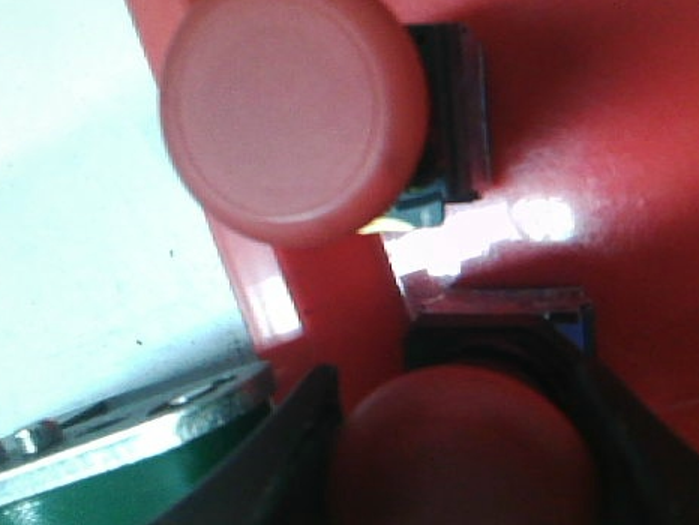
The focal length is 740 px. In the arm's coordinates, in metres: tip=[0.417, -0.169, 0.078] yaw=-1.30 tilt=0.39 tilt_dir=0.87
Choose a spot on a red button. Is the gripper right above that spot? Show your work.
Red button: at (467, 492)
Spot straight below the gripper: (472, 422)
Error right in the picture ≈ 0.006 m
Error up in the picture ≈ 0.002 m
Picture right, in the arm's axes = (cos(yaw), sin(yaw)) = (cos(-1.30), sin(-1.30)) = (0.267, -0.964)
Picture up, in the arm's axes = (-sin(yaw), cos(yaw)) = (0.964, 0.267)
Move = error right × picture right + error up × picture up = 0.006 × (0.267, -0.964) + 0.002 × (0.964, 0.267) = (0.004, -0.005) m
New position = tip + move = (0.417, -0.169) + (0.004, -0.005) = (0.421, -0.174) m
Length of the move = √(0.004² + (-0.005)²) = 0.006 m
Lined up (within 0.02 m)? 0.006 < 0.02, so yes
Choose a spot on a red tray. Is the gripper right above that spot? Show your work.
Red tray: at (698, 101)
Spot straight below the gripper: (472, 422)
Error right in the picture ≈ 0.038 m
Error up in the picture ≈ 0.055 m
Picture right, in the arm's axes = (cos(yaw), sin(yaw)) = (cos(-1.30), sin(-1.30)) = (0.267, -0.964)
Picture up, in the arm's axes = (-sin(yaw), cos(yaw)) = (0.964, 0.267)
Move = error right × picture right + error up × picture up = 0.038 × (0.267, -0.964) + 0.055 × (0.964, 0.267) = (0.063, -0.022) m
New position = tip + move = (0.417, -0.169) + (0.063, -0.022) = (0.480, -0.191) m
Length of the move = √(0.063² + (-0.022)²) = 0.067 m
Lined up (within 0.02 m)? 0.067 ≥ 0.02, so no
